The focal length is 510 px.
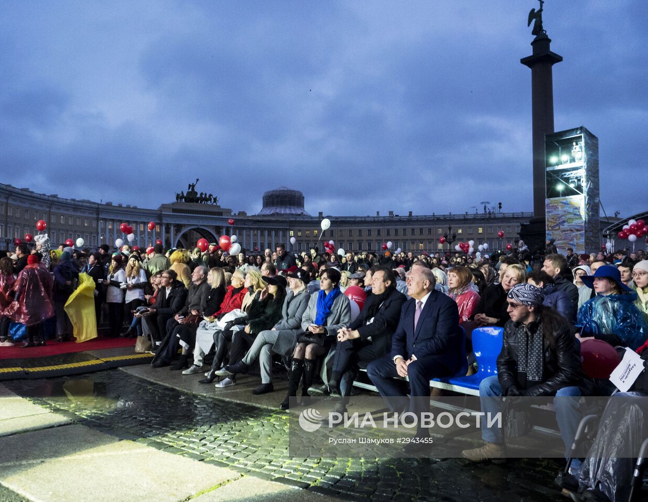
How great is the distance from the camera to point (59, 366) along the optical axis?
26.0 ft

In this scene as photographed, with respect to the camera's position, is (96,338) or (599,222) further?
(599,222)

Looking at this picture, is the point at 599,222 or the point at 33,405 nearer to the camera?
the point at 33,405

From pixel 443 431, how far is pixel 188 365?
185 inches

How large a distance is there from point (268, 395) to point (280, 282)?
176 cm

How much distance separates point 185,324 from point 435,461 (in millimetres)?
5053

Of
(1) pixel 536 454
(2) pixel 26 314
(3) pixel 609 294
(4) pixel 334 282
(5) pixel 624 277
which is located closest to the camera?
(1) pixel 536 454

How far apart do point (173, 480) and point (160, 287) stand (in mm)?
6263

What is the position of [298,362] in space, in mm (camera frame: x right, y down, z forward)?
(-312, 1344, 6183)

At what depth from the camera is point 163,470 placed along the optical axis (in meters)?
3.97

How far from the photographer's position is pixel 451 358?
5206 millimetres

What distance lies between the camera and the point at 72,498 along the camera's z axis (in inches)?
136

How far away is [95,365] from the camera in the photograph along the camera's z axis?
8076 mm

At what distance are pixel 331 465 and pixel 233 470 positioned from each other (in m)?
0.78

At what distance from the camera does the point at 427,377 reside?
496cm

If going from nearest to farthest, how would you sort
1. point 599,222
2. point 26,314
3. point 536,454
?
1. point 536,454
2. point 26,314
3. point 599,222

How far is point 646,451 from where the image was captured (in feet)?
10.4

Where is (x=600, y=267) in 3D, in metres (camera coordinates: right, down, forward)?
(2.84, 0.17, 5.29)

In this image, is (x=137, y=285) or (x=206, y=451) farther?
(x=137, y=285)

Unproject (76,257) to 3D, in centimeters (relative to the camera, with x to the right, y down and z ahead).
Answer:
(-685, 19, 1412)

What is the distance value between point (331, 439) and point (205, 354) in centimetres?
369

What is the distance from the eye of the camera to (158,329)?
370 inches

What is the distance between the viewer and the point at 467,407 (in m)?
5.12
